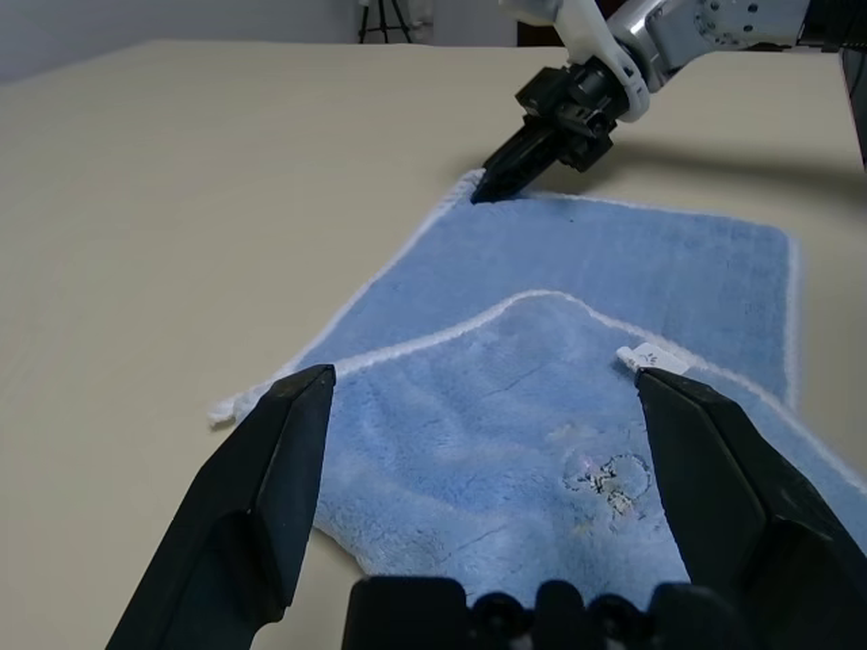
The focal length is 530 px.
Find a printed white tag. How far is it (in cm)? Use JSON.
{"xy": [645, 355], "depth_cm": 24.1}
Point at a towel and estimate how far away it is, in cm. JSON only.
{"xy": [489, 466], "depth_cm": 20.4}
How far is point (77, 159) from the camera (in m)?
0.56
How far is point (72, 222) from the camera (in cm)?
43.8
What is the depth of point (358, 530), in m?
0.19
